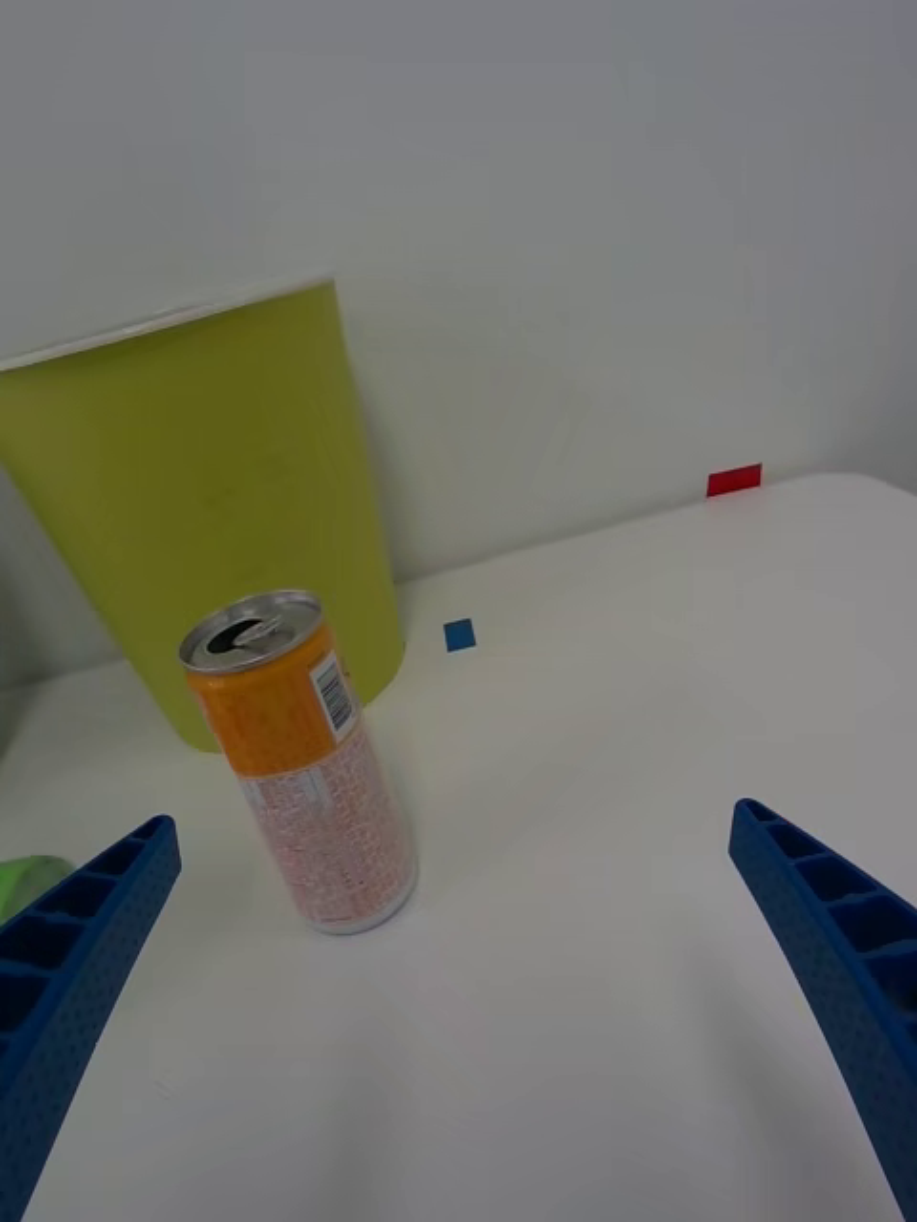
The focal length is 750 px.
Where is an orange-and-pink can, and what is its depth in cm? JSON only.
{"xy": [276, 690], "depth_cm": 24.5}
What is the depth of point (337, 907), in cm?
29.3
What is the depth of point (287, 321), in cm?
34.0
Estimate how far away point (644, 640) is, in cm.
44.3
